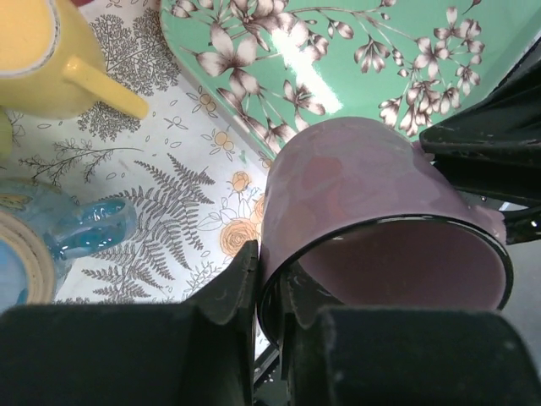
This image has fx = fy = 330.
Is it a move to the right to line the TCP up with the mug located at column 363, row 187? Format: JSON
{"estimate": true}
